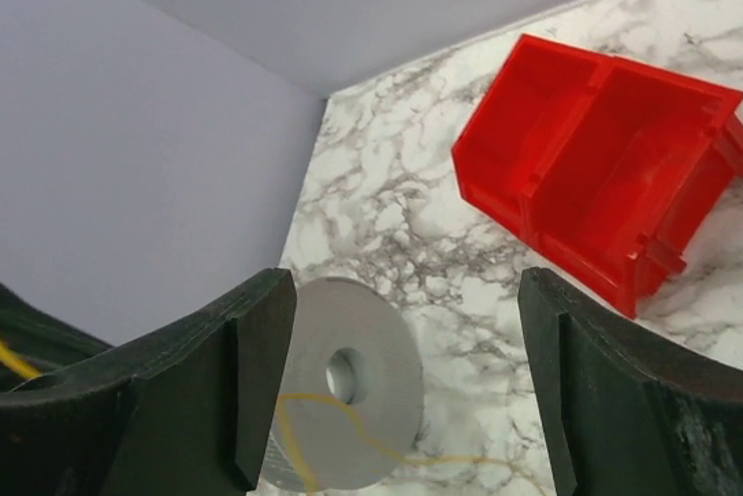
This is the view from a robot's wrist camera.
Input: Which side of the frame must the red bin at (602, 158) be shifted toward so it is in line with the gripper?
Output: left
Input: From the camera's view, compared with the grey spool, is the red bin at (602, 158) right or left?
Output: right
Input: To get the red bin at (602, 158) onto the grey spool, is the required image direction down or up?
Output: down
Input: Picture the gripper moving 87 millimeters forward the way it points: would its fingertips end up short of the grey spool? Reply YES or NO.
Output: YES.
